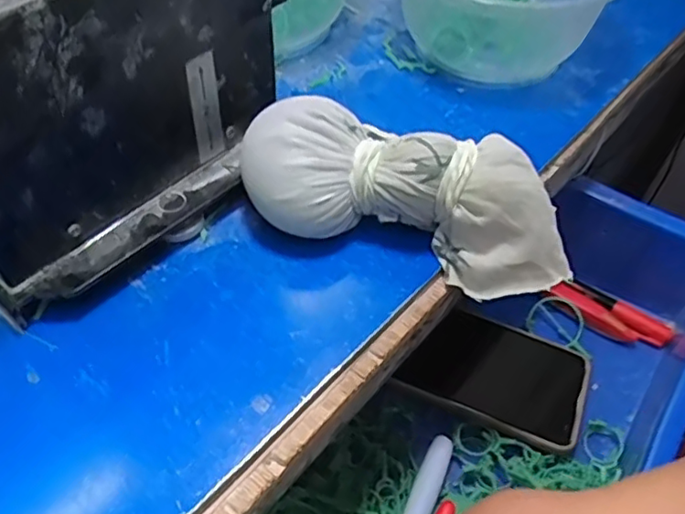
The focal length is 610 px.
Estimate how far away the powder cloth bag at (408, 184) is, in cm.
26.6
